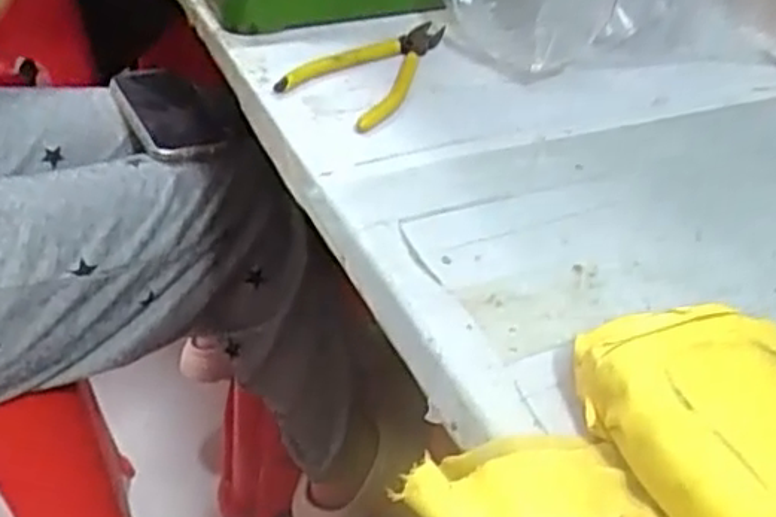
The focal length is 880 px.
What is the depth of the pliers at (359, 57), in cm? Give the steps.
Edges: (273, 91), (443, 34)
Actual span across the view ~ 13.0 cm
Span in the image = sqrt((443 - 273)**2 + (91 - 34)**2) = 179 px
Distance = focal length * actual span / span in the image = 880 * 13.0 / 179 = 63.9 cm
